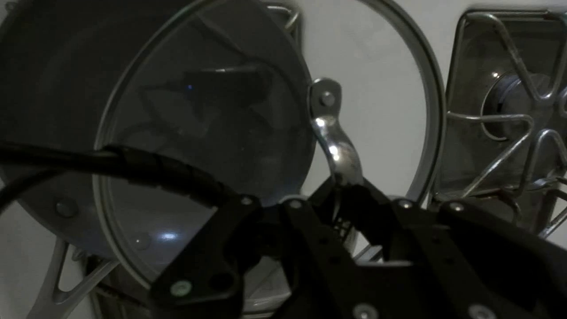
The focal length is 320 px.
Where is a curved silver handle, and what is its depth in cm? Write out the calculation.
Position in the image: (325, 92)
Endpoints: (319, 79), (347, 185)
Apparent size = √((347 − 319)² + (185 − 79)²) = 110 px
Real size ≈ 5.2 cm
Distance = focal length × real size / apparent size = 320 × 5.2 / 110 = 15.1 cm
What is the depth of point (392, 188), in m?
0.390
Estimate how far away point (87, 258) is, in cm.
31.7
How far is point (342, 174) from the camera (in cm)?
14.8
